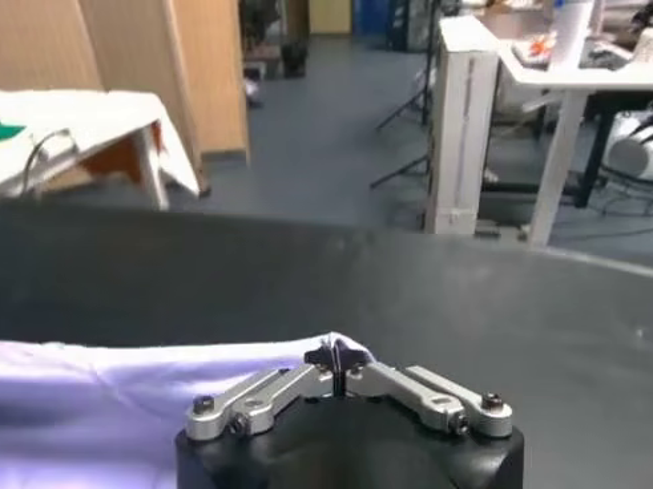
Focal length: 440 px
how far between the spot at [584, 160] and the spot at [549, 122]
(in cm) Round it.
70 cm
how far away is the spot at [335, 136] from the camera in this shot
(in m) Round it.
3.12 m
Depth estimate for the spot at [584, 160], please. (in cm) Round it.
246 cm
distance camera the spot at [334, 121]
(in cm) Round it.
338 cm
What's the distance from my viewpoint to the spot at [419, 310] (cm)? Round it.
40 cm
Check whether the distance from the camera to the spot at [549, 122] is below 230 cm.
Nope
